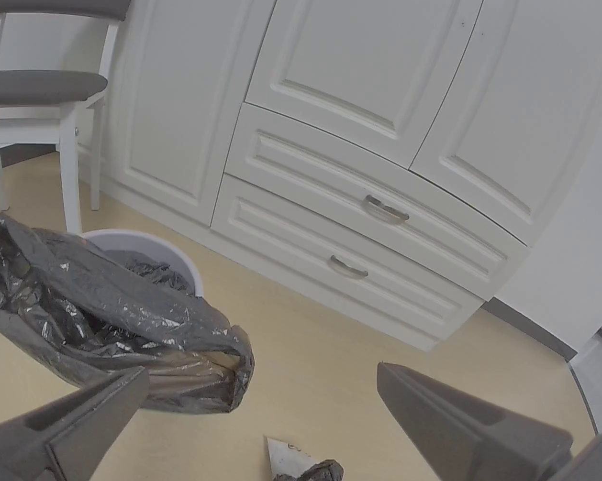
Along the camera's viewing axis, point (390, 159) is 524 millimeters out.
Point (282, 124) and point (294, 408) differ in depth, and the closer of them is point (294, 408).
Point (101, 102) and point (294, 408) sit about 887 millimeters from each other.
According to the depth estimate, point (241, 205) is 644 millimeters from the camera.
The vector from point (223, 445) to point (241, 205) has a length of 545 millimeters.
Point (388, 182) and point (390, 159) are 51 millimeters apart.
